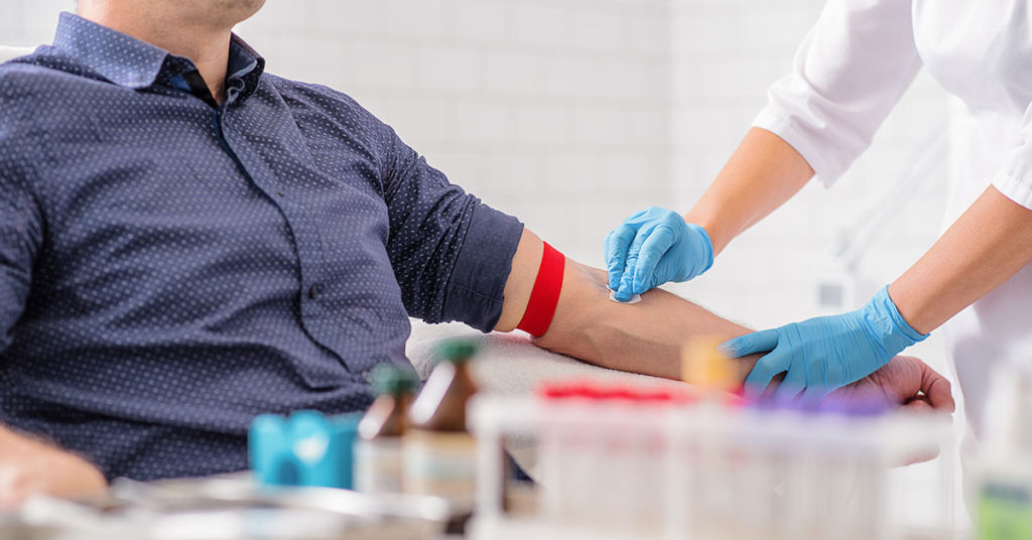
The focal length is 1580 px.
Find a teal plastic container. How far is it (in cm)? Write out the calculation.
Location: (303, 449)
Endpoints: (248, 449), (351, 449)
Size in the image = 351 - 248 = 103 px
Real size: about 6.9 cm
Depth = focal length * real size / size in the image = 1580 * 6.9 / 103 = 105.8 cm
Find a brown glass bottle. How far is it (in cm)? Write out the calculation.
Location: (441, 429)
Endpoints: (435, 494), (453, 341)
Size in the image = sqrt((453 - 435)^2 + (494 - 341)^2) = 154 px
Real size: about 10.1 cm
Depth = focal length * real size / size in the image = 1580 * 10.1 / 154 = 103.6 cm
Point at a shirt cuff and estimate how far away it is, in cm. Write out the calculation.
Location: (482, 268)
Endpoints: (468, 323), (498, 211)
Size in the image = sqrt((498 - 468)^2 + (323 - 211)^2) = 116 px
Real size: about 11.7 cm
Depth = focal length * real size / size in the image = 1580 * 11.7 / 116 = 159.4 cm
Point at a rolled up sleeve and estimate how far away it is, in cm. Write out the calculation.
Location: (445, 244)
Endpoints: (386, 128), (489, 330)
Size in the image = sqrt((489 - 386)^2 + (330 - 128)^2) = 227 px
Real size: about 23.0 cm
Depth = focal length * real size / size in the image = 1580 * 23.0 / 227 = 160.1 cm
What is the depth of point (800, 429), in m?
0.953
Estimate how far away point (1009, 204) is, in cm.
146.5
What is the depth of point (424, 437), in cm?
103.6
